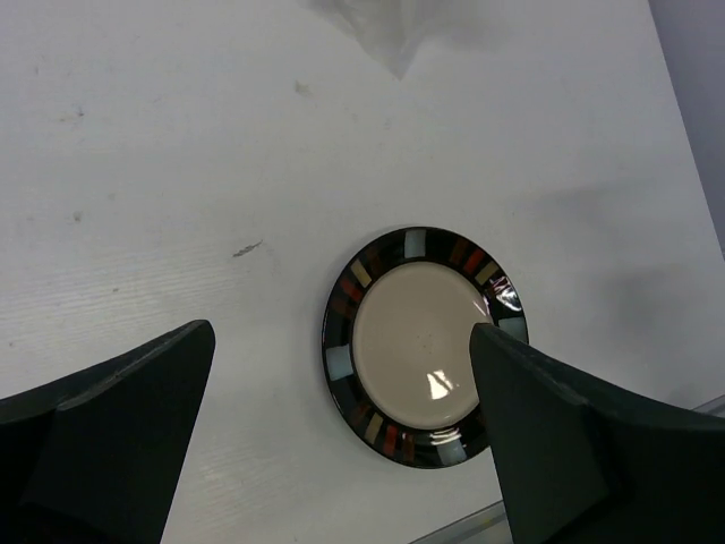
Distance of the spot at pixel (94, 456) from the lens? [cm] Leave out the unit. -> 8
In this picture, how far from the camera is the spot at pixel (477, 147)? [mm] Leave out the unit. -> 517
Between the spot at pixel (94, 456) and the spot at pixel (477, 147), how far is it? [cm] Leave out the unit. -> 51
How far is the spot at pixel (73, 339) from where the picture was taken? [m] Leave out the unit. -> 0.32
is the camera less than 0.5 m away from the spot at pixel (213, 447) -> Yes
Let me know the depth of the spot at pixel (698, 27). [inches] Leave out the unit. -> 26
